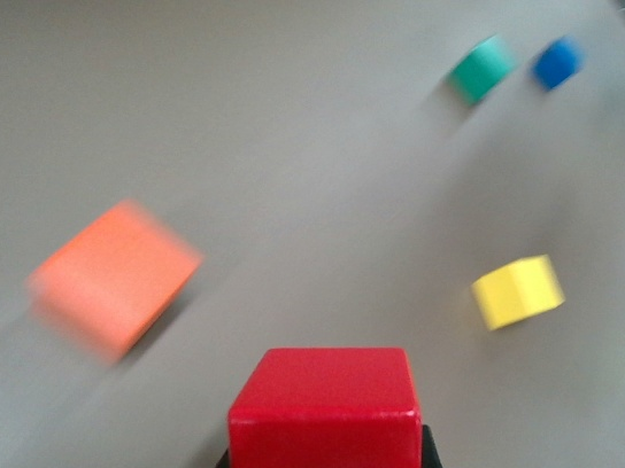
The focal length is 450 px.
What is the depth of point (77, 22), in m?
0.298
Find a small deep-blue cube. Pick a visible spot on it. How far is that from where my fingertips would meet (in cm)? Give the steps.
Where the fingertips would meet: pixel (334, 448), depth ≈ 16.4 cm
Small deep-blue cube: pixel (561, 60), depth ≈ 68.2 cm
Ahead = object depth - fingertip depth = 68.2 - 16.4 = 51.8 cm
Right of the fingertips ≈ 31.8 cm
Down from the fingertips ≈ -40.3 cm
Straight-line distance = sqrt(ahead^2 + right^2 + down^2) = sqrt(51.8^2 + 31.8^2 + (-40.3)^2) = 72.9 cm
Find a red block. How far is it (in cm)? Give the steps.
Pixel: (326, 424)
Opposite edges: (230, 449), (421, 449)
Size in pixels = 421 - 230 = 191 px
Physical size ≈ 4.7 cm
Depth = focal length * physical size / size in pixels = 450 * 4.7 / 191 = 11.1 cm
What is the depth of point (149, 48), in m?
0.323
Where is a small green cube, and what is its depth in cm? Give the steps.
Pixel: (490, 62)
Opposite edges: (469, 54), (497, 84)
Size in pixels = sqrt((497 - 469)^2 + (84 - 54)^2) = 41 px
Physical size ≈ 4.8 cm
Depth = focal length * physical size / size in pixels = 450 * 4.8 / 41 = 52.7 cm
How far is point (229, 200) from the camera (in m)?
0.315
